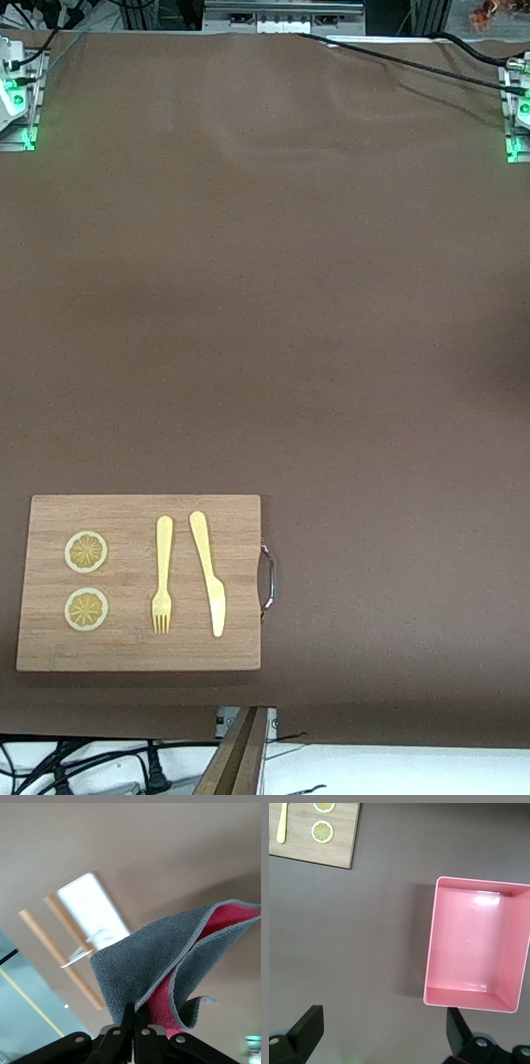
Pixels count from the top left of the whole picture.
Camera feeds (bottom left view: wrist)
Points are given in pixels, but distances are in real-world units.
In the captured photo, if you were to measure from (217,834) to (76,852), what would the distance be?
0.257 m

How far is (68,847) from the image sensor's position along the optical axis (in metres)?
0.414

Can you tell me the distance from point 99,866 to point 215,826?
21.6 centimetres

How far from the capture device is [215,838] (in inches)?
12.00

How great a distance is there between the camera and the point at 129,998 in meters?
0.162

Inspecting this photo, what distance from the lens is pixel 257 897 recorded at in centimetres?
32.4

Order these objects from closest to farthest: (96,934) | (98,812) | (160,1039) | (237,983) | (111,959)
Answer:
(160,1039) < (111,959) < (98,812) < (237,983) < (96,934)

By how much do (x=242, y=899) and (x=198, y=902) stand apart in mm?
73

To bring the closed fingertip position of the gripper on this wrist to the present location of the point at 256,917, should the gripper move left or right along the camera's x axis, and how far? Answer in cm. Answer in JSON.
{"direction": "right", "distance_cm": 12.6}

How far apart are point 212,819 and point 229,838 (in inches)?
1.45

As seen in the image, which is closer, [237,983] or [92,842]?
[92,842]

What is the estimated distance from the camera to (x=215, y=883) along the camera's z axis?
33.9 centimetres

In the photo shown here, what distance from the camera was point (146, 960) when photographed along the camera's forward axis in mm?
174

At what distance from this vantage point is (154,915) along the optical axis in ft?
1.381

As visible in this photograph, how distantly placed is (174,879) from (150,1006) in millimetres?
265

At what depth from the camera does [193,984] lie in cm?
18.8

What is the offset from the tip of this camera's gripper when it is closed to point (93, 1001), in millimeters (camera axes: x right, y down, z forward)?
(-80, 73, 269)

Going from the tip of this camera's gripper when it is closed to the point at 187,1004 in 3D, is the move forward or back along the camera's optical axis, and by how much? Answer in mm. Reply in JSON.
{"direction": "forward", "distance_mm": 33}

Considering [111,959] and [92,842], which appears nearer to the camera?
[111,959]

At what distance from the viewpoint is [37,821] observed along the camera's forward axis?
1.343 ft

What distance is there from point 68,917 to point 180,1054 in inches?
12.63

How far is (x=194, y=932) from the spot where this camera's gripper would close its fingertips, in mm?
83

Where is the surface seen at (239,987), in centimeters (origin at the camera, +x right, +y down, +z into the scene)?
(23.8, 11.8, 43.5)

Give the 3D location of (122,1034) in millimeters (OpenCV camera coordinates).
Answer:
(-4, 55, 116)

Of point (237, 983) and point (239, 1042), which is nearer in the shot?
point (237, 983)

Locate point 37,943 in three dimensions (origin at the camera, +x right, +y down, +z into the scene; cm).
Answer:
(-26.8, 3.1, 63.3)

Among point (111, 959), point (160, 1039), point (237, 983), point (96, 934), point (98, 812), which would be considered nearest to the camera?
point (160, 1039)
